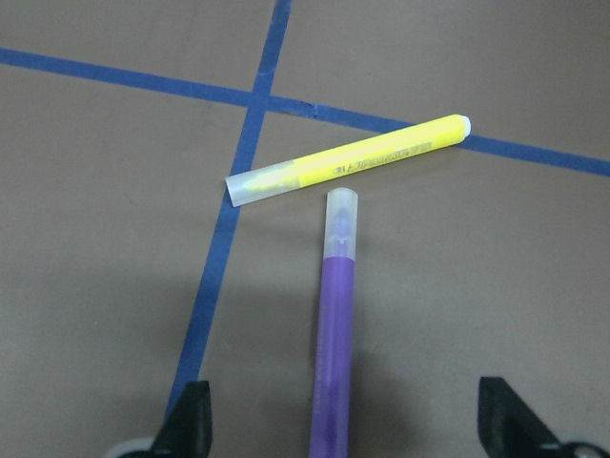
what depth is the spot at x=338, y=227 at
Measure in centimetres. Looks like 21 cm.
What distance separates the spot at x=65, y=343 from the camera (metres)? Estimated at 0.20 m.
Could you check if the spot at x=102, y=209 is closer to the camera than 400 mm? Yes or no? yes
